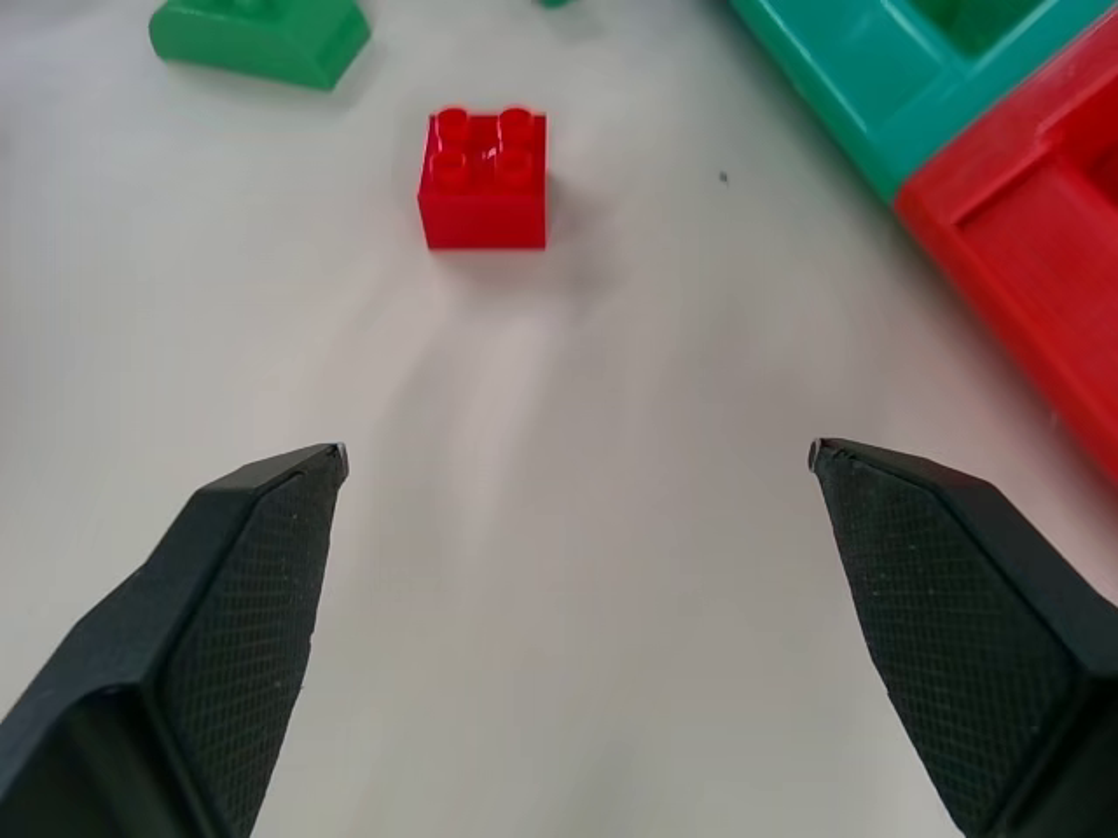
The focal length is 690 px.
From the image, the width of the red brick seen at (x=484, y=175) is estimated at 3.3 cm.
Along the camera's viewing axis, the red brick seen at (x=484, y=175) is 18.3 cm out.
